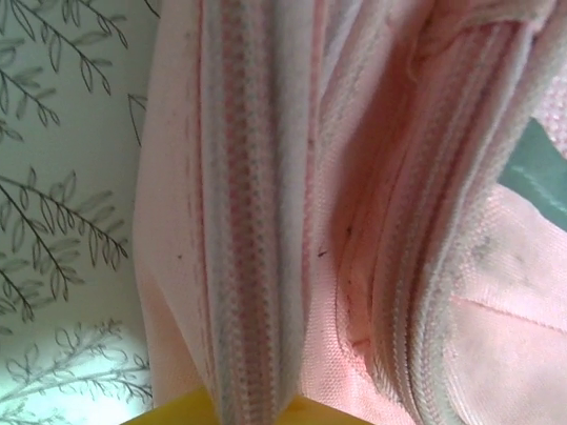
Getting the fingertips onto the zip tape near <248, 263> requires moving 0.0 cm right, 4.3 cm up and 1.3 cm back.
